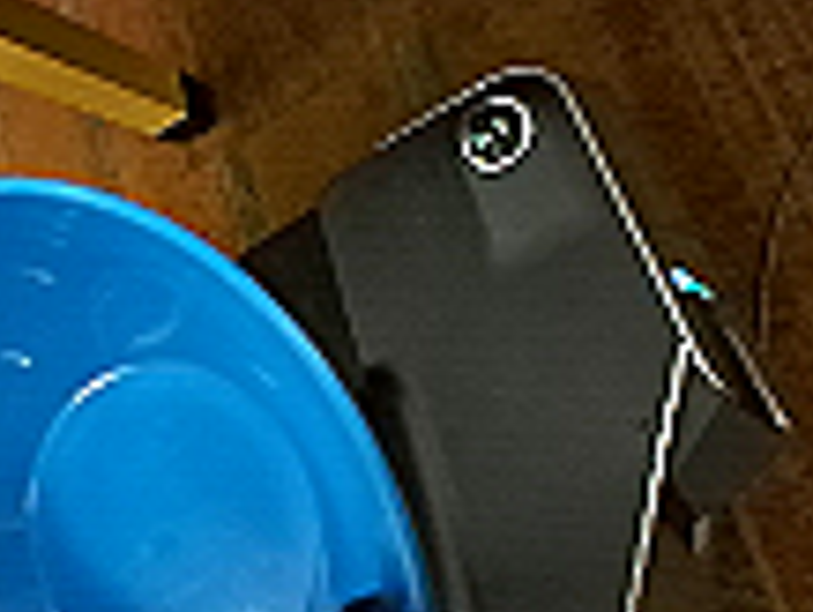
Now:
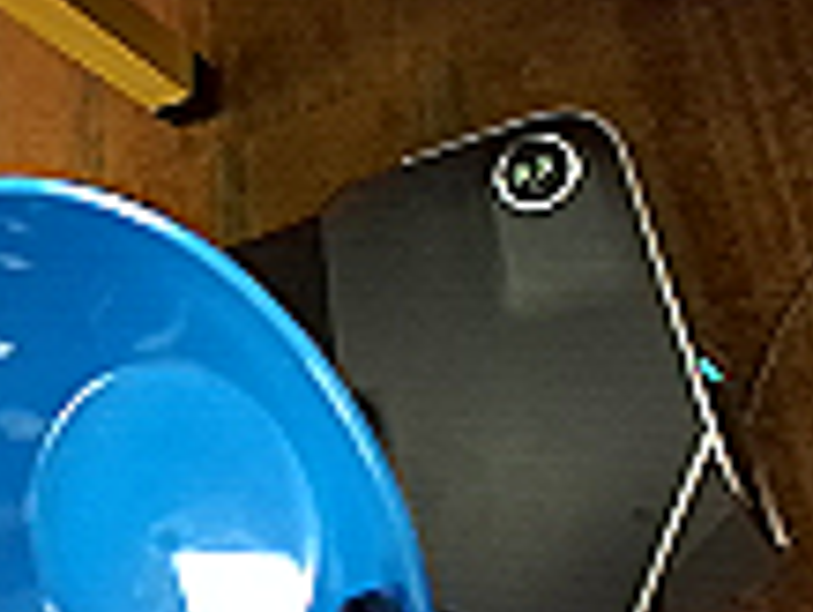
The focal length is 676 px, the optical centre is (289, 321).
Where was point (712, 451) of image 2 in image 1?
[689, 357]
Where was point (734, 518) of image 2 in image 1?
[724, 411]
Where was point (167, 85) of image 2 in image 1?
[159, 108]
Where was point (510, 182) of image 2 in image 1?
[474, 147]
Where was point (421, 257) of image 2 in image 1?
[410, 230]
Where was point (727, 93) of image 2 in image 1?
[686, 3]
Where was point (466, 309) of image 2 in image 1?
[457, 270]
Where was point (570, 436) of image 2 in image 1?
[566, 366]
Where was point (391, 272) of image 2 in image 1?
[387, 249]
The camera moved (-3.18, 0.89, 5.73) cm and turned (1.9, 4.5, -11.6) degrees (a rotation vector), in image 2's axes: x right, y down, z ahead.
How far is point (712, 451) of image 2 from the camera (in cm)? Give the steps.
In image 1: (689, 357)
Lens distortion: small
With the camera's turn undone = (689, 357) rotated by (-1.9, -4.5, 11.6) degrees = (605, 449)
Disparity in x = 605 - 712 = -107 px
Pixels from centre = 605 - 289 = 316 px
Depth = (focal length * move right - pixels from centre * move ahead) / disparity = (676 * (-3.18) - 316 * 5.73) / (-107) = (-2149.68 - 1810.68) / (-107) = -3960.36 / (-107) = 37.0 cm
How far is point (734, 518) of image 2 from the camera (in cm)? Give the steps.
In image 1: (724, 411)
Lens distortion: small
With the camera's turn undone = (724, 411) rotated by (-1.9, -4.5, 11.6) degrees = (628, 507)
Disparity in x = 628 - 734 = -106 px
Pixels from centre = 628 - 289 = 339 px
Depth = (focal length * move right - pixels from centre * move ahead) / disparity = (676 * (-3.18) - 339 * 5.73) / (-106) = (-2149.68 - 1942.47) / (-106) = -4092.15 / (-106) = 38.6 cm
